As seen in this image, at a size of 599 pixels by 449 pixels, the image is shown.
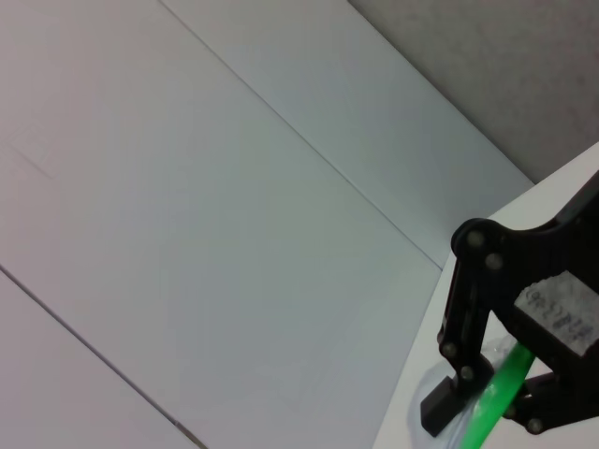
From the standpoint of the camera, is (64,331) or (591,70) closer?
(64,331)

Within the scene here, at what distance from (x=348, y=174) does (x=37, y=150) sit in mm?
335

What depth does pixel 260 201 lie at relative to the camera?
0.579m

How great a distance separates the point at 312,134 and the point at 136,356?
0.332m

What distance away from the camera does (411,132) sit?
0.740m

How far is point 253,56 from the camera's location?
647 millimetres

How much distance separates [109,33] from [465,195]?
0.471m

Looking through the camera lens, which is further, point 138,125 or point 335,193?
point 335,193

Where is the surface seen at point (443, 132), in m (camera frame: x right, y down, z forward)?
(0.201, -0.127, 0.768)

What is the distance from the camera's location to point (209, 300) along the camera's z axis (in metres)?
0.501

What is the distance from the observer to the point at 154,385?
44.3 cm

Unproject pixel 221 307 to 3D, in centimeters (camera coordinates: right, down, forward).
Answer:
(-6.4, 7.1, 50.6)

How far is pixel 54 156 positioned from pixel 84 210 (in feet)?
0.168

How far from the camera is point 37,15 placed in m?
0.519

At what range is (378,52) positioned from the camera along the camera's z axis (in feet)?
2.472

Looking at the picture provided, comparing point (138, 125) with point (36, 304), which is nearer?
point (36, 304)

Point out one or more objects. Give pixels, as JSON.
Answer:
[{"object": "zipper", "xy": [505, 378]}]

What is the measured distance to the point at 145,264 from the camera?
478 mm
